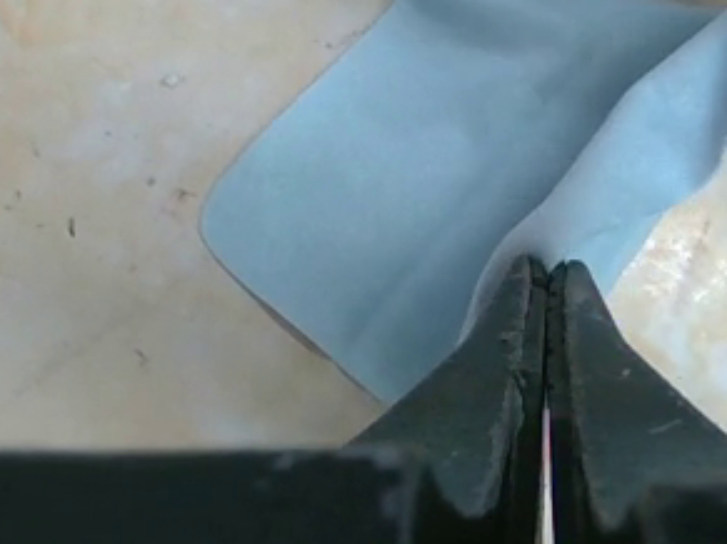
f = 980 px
Can you tell how far the spot at (198, 398) is from the camera? No need to be exact.
Close to 19 cm.

What's the camera depth reading for the spot at (81, 290)? No need to be exact.
The depth is 19 cm.

How far from the camera would you say the spot at (93, 278) is? No need to be exact.
The depth is 19 cm.

